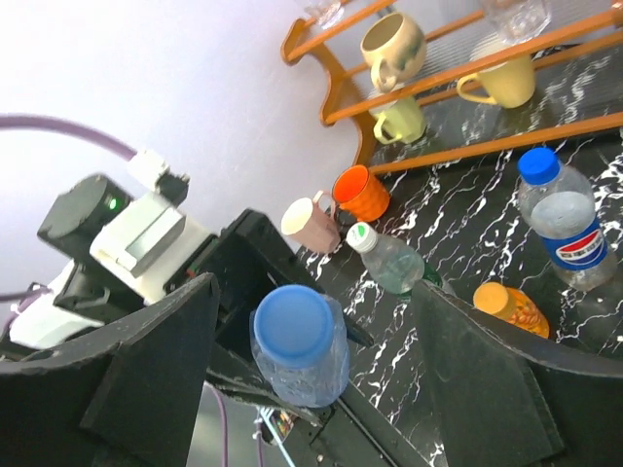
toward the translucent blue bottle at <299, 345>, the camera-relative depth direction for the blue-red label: closer
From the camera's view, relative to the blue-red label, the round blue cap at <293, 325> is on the left.
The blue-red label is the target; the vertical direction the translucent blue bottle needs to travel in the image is up.
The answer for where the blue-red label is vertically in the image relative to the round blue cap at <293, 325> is up.
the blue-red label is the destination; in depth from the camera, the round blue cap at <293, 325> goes farther
